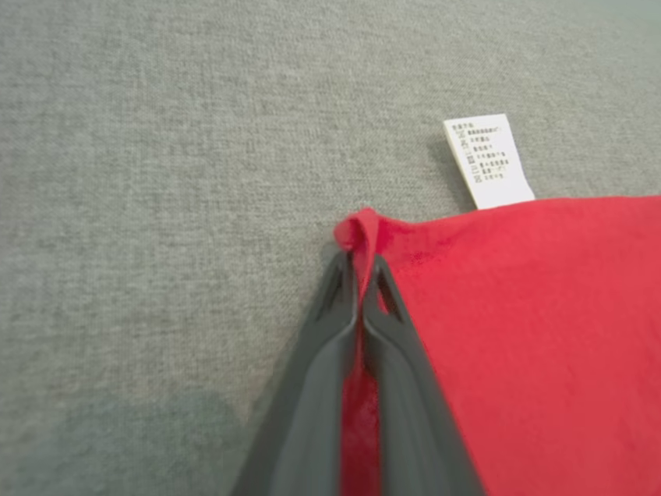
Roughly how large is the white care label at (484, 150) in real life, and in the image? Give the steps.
Real span: about 3.1 cm
Edges: (473, 117), (504, 204)
Span in pixels = sqrt((504 - 473)^2 + (204 - 117)^2) = 92 px
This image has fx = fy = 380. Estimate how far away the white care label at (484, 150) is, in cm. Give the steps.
Distance = focal length * real span / span in pixels = 380 * 3.1 / 92 = 12.8 cm
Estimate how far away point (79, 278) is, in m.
0.079
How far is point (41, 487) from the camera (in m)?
0.064
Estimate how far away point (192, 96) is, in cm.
10.6
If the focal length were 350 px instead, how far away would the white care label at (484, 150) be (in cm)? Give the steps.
Distance = focal length * real span / span in pixels = 350 * 3.1 / 92 = 11.8 cm
